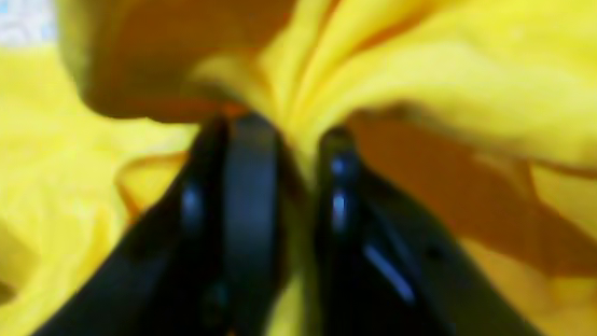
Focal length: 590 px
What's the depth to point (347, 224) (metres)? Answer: around 0.09 m
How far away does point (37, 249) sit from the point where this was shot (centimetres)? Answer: around 23 cm
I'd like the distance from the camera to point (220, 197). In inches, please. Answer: around 4 in
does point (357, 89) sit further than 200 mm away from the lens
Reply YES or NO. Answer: NO
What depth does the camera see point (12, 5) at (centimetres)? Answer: around 30 cm
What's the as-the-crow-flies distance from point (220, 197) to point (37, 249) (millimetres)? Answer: around 162 mm
